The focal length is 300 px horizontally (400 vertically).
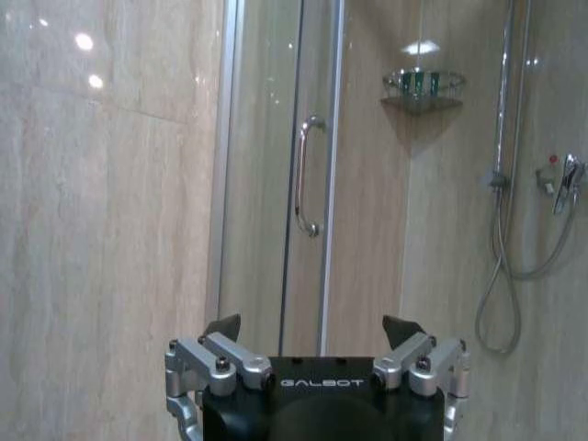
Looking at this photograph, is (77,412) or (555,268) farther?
(555,268)

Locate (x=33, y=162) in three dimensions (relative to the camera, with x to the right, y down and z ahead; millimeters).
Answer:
(-585, -103, 652)

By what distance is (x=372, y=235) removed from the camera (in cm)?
122.0

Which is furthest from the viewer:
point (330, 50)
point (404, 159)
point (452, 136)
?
point (404, 159)

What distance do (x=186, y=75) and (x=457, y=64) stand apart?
1.00 metres

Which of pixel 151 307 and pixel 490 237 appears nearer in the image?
pixel 151 307

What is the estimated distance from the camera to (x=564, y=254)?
84.9 cm

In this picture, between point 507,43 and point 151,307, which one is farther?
point 507,43

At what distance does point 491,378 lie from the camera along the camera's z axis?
99.1 cm

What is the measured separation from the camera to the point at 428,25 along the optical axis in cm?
127.7

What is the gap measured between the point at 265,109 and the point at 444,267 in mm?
811

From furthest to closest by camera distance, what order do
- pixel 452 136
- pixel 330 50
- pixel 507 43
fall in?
1. pixel 452 136
2. pixel 507 43
3. pixel 330 50

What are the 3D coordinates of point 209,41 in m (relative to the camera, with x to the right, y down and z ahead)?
(-0.250, -0.387, 0.838)

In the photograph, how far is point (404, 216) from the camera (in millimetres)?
1313

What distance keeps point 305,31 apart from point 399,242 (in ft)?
3.06

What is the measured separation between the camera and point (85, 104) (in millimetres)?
696

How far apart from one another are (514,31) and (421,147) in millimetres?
418

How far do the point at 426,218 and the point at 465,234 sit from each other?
170 mm

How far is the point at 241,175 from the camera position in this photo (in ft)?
2.86

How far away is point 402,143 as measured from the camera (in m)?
1.29

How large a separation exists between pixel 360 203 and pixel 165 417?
848 mm

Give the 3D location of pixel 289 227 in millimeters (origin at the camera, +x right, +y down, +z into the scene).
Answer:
(-15, 4, 537)

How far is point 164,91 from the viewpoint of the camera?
0.78 m
